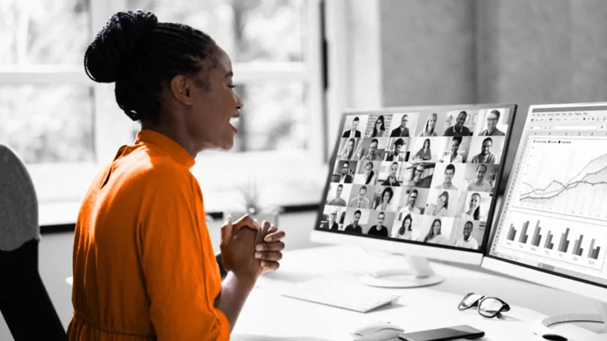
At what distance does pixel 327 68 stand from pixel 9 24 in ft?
3.90

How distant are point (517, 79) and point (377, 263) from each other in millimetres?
990

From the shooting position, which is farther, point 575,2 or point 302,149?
point 302,149

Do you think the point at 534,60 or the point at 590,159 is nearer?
the point at 590,159

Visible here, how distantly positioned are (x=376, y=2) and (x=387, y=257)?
100 cm

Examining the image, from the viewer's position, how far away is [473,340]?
3.84ft

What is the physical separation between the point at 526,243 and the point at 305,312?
47cm

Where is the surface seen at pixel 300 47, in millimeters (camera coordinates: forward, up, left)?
(2711, 506, 13)

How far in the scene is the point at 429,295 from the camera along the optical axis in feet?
4.95

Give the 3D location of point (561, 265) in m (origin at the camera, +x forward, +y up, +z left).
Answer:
(1.19, -0.17, -0.47)

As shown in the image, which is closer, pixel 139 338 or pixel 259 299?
pixel 139 338

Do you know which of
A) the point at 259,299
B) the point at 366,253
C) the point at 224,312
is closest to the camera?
the point at 224,312

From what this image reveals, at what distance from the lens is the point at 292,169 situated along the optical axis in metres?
2.69

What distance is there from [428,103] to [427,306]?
1249mm

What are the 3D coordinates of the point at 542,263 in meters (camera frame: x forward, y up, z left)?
(1.23, -0.17, -0.45)

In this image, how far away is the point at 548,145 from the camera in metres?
1.29

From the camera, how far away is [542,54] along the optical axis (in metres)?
2.35

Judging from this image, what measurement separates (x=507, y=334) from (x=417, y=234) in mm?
377

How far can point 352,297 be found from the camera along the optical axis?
145cm

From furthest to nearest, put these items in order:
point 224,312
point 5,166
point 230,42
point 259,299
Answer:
point 230,42
point 259,299
point 224,312
point 5,166

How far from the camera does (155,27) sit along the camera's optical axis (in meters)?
1.18

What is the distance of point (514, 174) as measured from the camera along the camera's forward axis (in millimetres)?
1354

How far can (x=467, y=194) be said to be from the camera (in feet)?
4.82
